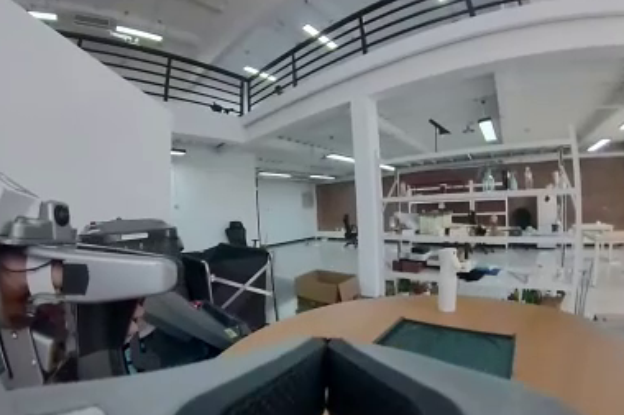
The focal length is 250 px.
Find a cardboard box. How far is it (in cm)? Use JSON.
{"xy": [329, 289], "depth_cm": 251.4}
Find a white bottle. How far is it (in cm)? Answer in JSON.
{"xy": [447, 282], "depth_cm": 67.7}
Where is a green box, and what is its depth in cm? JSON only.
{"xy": [452, 345], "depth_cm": 40.4}
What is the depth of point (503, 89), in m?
2.459
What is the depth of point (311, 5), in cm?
465.0
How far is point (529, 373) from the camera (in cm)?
36.7
